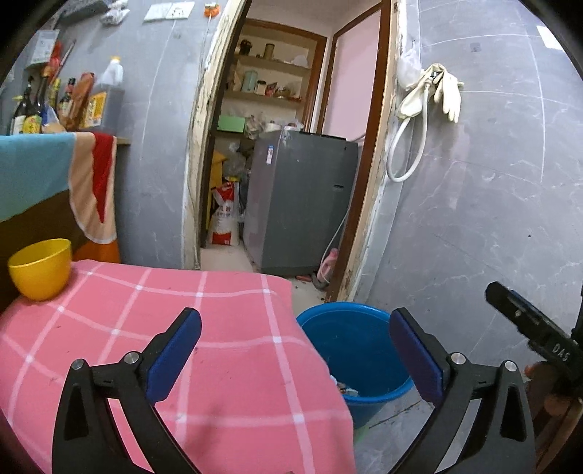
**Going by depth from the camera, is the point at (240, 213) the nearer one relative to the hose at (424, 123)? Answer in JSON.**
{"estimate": false}

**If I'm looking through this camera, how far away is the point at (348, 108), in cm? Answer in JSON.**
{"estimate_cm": 133.0}

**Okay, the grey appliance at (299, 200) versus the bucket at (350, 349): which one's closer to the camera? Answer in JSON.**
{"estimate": "bucket"}

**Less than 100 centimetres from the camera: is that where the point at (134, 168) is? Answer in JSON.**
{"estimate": true}

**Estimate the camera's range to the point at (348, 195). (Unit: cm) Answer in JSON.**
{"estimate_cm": 128.0}

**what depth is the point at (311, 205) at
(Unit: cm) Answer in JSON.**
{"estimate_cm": 122.1}

